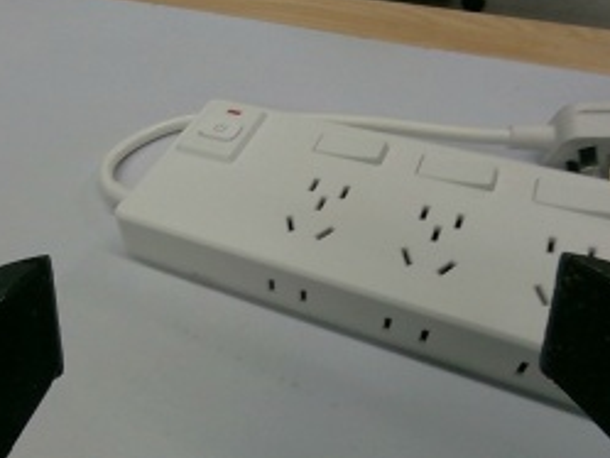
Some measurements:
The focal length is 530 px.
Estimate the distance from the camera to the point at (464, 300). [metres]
About 0.178m
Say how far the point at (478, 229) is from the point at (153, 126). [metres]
About 0.171m
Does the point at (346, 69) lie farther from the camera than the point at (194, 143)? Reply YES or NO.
YES
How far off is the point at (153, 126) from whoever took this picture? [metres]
About 0.275m
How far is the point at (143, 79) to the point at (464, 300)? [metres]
About 0.235m
